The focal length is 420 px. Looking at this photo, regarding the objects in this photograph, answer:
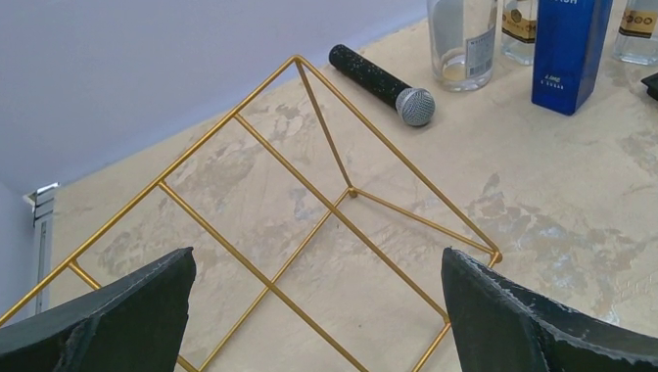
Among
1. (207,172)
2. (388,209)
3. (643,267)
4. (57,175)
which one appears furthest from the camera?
(57,175)

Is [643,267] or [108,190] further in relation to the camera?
[108,190]

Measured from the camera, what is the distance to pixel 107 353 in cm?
9.2

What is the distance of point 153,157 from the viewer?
2.256ft

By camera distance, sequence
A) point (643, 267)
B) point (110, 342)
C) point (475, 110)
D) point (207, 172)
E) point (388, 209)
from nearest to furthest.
point (110, 342)
point (643, 267)
point (388, 209)
point (475, 110)
point (207, 172)

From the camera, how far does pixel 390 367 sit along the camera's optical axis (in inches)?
15.65

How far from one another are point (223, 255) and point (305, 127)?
9.08 inches

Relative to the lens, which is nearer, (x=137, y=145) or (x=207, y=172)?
(x=207, y=172)

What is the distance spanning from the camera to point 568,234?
436mm

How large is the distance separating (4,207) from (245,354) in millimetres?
496

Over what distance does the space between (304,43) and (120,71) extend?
298 mm

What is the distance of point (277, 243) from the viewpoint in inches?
20.48

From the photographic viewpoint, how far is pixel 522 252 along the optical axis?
437mm

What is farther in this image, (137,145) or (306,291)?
(137,145)

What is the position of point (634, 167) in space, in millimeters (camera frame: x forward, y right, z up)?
(465, 347, 21)

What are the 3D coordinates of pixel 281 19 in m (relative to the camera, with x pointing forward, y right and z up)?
(0.694, -0.078, 0.275)

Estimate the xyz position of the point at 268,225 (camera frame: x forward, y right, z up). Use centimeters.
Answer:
(54.0, -7.7, -5.1)

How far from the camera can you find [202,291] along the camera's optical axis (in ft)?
1.65

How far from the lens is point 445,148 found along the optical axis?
551mm

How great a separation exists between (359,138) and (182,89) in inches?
12.57

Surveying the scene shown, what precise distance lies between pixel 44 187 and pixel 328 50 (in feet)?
1.78

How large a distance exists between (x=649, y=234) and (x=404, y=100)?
12.35 inches

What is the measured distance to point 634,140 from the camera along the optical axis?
1.603 ft
